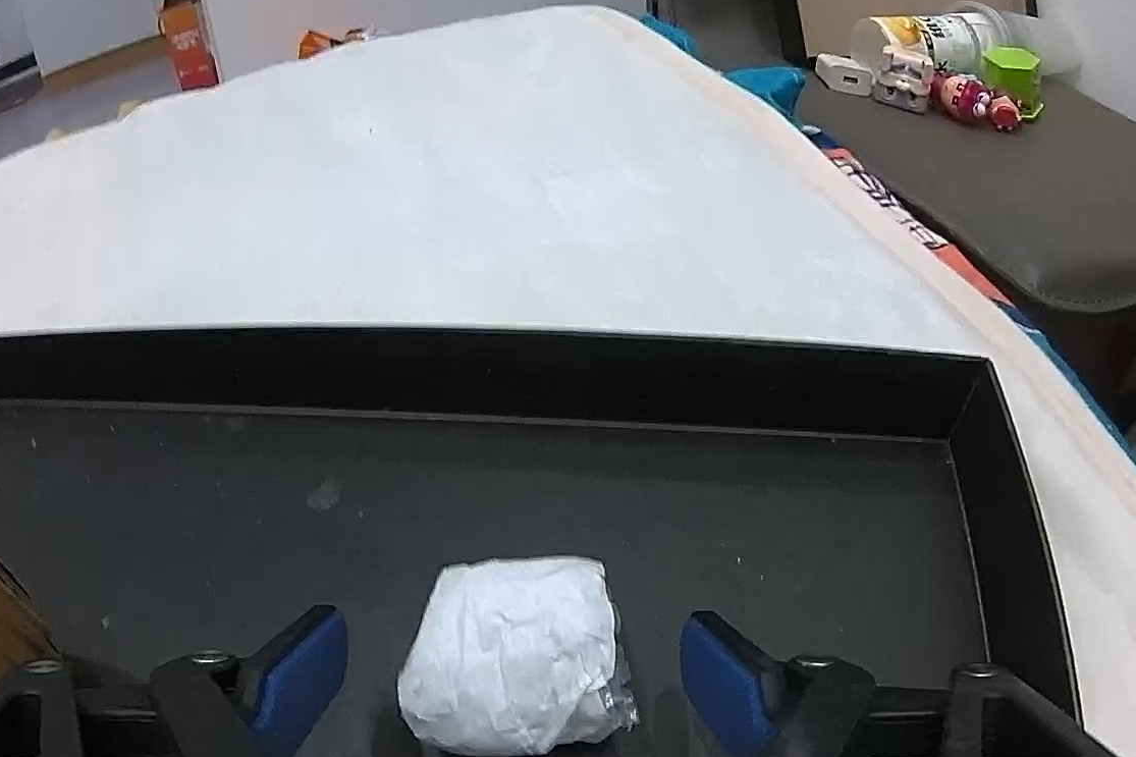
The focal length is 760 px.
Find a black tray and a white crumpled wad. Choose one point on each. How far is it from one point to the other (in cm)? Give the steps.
Black tray: pixel (991, 417), depth ≈ 16.8 cm
White crumpled wad: pixel (515, 667), depth ≈ 14.2 cm
Gap across the image ≈ 13.3 cm
Depth gap = 16.8 - 14.2 = 2.6 cm
Straight-line distance = √(gap across the image² + depth gap²) = √(13.3² + 2.6²) = 13.6 cm
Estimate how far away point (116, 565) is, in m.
0.197
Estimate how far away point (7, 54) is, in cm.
219.7
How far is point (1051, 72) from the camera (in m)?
0.519
